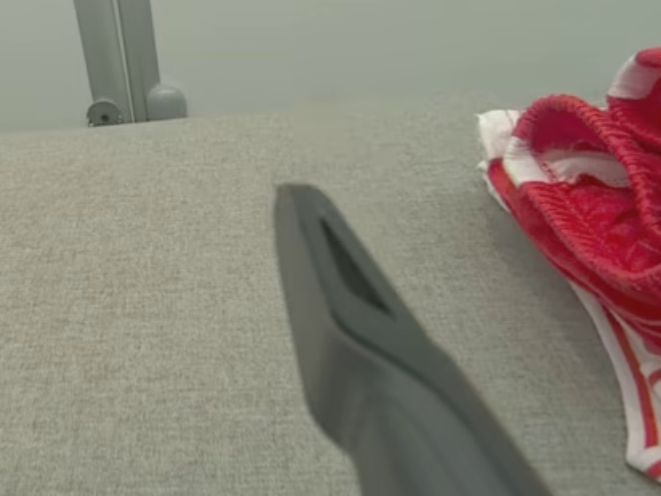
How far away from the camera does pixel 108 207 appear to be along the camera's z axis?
0.36 m

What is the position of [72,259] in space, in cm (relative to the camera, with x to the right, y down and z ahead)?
(-10.8, 0.7, 33.0)

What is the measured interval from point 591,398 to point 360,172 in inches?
5.97

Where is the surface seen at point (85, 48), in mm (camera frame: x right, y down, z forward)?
(-233, -194, 742)

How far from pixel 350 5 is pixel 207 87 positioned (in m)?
0.16

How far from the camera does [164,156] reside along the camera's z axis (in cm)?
41.3

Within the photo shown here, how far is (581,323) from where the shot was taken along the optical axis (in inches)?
12.21

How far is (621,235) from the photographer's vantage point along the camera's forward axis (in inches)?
11.51

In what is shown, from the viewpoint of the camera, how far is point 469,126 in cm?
44.0

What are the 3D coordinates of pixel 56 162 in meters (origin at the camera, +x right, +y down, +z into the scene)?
(-0.144, -0.044, 0.408)

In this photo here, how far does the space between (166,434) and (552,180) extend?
0.523 feet

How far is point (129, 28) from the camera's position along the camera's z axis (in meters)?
0.74

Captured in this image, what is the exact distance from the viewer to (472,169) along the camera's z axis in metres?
0.40

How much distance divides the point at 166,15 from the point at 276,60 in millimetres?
118

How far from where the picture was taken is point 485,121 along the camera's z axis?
1.088ft

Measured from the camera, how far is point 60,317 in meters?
0.30

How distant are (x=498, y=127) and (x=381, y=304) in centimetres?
24.5

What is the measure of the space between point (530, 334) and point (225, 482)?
0.12 meters
